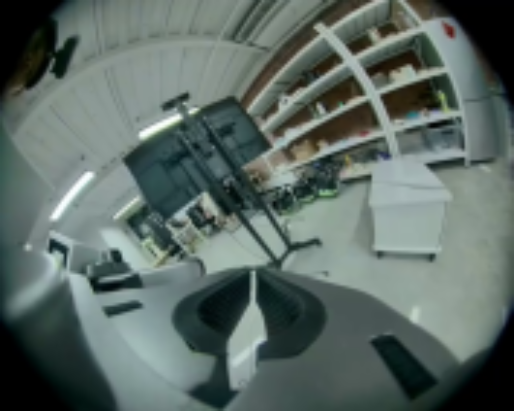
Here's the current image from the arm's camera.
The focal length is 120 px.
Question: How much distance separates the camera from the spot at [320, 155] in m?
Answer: 1.60 metres.

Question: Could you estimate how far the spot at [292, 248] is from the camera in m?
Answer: 1.13 metres.

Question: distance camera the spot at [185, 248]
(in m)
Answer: 2.63 metres.

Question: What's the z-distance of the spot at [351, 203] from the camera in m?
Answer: 1.26 metres.

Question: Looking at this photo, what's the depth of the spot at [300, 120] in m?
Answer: 1.99 metres.

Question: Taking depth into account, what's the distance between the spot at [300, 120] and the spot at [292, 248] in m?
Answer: 2.32 metres.

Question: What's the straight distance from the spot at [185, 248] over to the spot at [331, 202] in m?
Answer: 3.12 metres.

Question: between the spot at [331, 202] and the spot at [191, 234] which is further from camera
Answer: The spot at [191, 234].

